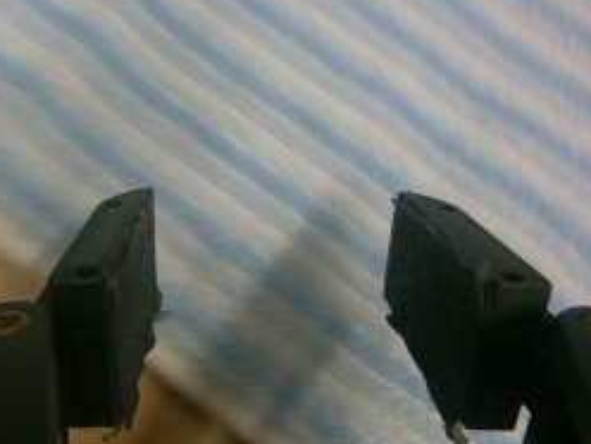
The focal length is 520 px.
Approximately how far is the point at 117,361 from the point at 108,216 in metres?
0.027

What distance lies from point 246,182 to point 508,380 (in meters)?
0.079

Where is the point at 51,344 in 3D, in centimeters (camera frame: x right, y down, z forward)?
(-3.1, 1.6, 6.3)

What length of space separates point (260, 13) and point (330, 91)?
30 millimetres

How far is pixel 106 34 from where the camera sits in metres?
0.133

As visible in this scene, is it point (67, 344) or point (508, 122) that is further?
point (508, 122)

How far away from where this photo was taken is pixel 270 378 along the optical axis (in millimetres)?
127

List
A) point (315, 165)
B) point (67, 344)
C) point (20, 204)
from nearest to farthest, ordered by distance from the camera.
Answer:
point (67, 344) → point (20, 204) → point (315, 165)

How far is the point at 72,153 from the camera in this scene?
124 mm

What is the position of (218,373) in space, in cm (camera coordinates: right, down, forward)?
(-1.9, 3.6, 12.4)

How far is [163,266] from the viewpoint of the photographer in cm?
12.7

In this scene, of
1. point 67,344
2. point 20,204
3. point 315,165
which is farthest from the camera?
point 315,165

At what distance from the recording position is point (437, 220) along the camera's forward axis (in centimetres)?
9.4

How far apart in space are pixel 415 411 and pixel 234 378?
0.153 ft

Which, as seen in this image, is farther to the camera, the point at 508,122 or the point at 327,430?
the point at 508,122

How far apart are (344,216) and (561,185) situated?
66 mm

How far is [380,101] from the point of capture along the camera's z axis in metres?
0.152

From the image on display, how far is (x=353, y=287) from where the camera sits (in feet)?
0.455

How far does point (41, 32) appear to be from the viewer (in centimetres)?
12.8

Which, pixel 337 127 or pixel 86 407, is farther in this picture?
pixel 337 127

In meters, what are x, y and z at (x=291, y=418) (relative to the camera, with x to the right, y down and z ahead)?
(-0.001, 0.047, 0.126)

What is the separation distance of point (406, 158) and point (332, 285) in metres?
0.043

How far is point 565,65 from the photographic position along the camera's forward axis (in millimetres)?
169
